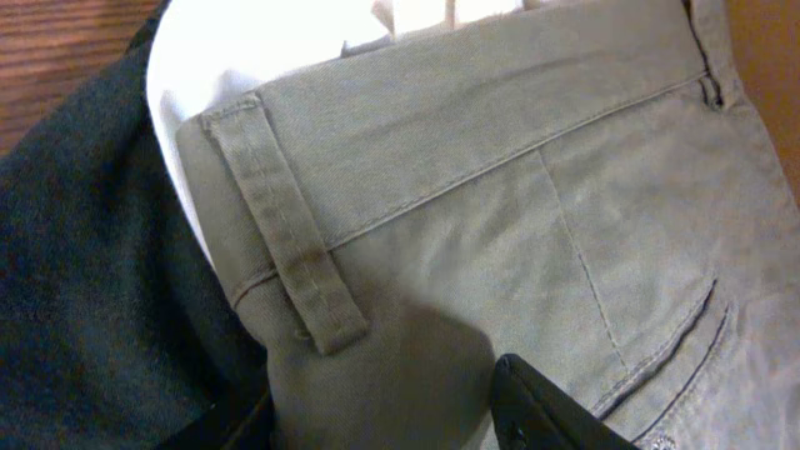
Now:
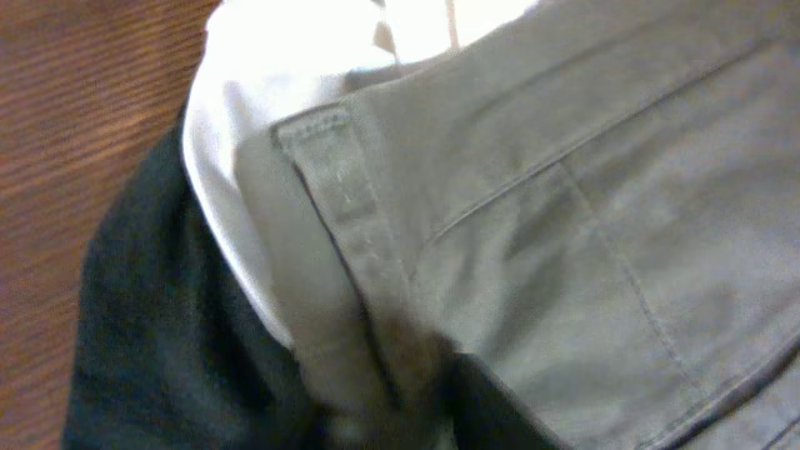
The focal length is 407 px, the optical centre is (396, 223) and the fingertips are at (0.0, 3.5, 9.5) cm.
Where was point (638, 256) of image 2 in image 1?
[589, 246]
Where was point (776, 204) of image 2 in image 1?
[680, 217]
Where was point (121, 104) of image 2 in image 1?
[44, 16]
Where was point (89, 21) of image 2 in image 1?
out of view
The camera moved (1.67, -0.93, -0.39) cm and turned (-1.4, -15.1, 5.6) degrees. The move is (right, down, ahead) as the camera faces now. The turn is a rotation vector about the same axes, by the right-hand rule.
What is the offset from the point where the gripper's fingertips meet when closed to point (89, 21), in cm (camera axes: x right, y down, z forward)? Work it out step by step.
Match in image 1: out of view, so can't triangulate
Depth by eye ≈ 12.9 cm
Right of the camera ≈ -9.9 cm
Down from the camera ≈ -6.5 cm
From the fingertips = (right, down, depth) - fingertips = (-9.9, -6.5, 12.9) - (0.0, 3.5, 9.5) = (-9.9, -10.0, 3.4) cm
Between the fingers? no
